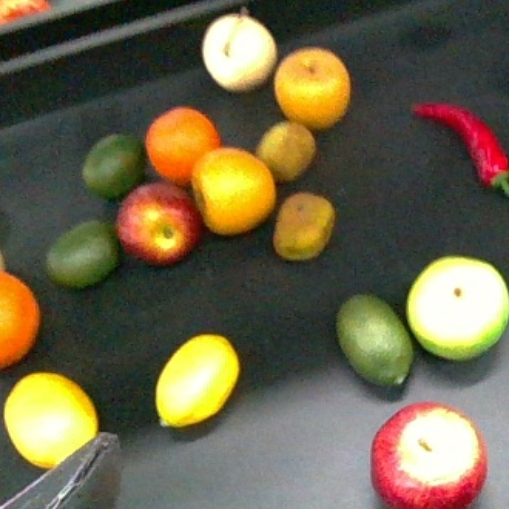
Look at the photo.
What is the Euclidean distance from the gripper fingertips to the lemon at column 198, row 380? Reply in plain English.
The lemon at column 198, row 380 is 42.1 centimeters away.
Relative to the gripper, is the green apple at column 458, row 307 on the left?
No
does the tool need to go right to center on the red apple at column 429, row 461
Yes
Find how much the red apple at column 429, row 461 is above or below the end effector axis, per the wrist camera. Reply in plain English.
21.9 centimeters down relative to the gripper axis.
What is the separation between the fingertips and the green avocado-like fruit at column 374, row 338? Reply in plain English.
Around 40.2 centimeters to the green avocado-like fruit at column 374, row 338.
